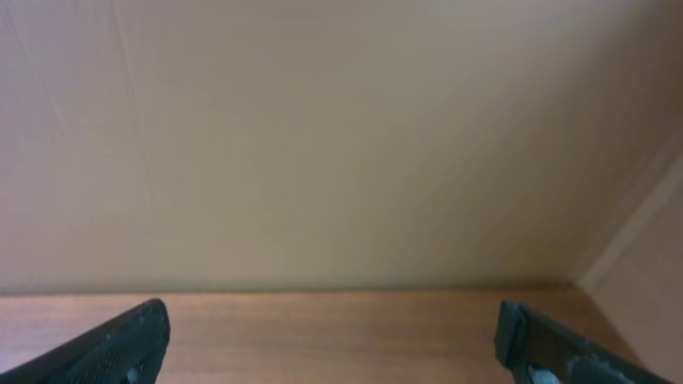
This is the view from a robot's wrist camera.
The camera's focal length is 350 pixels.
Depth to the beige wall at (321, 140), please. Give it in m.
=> approx. 0.459 m
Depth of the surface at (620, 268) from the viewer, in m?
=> approx. 0.613 m
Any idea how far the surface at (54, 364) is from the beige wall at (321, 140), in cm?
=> approx. 41.3 cm
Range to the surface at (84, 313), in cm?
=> approx. 54.7 cm
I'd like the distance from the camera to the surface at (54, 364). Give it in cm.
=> approx. 5.9 cm
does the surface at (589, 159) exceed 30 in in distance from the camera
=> no
